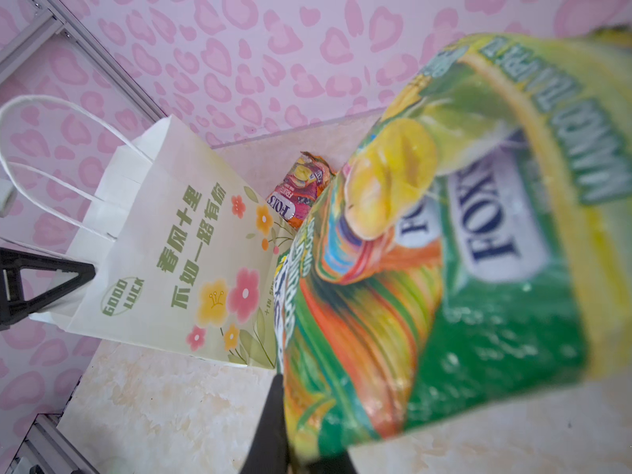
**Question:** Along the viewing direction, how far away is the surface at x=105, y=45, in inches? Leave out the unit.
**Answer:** 23.9

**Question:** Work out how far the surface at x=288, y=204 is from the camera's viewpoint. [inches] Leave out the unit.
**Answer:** 18.7

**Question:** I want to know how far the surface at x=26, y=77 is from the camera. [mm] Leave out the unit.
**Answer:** 514

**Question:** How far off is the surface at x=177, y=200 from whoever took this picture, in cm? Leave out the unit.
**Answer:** 25.8

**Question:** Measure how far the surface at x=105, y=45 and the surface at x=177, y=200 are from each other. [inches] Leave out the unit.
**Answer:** 25.6

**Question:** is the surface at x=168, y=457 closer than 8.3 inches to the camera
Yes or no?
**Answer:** No.

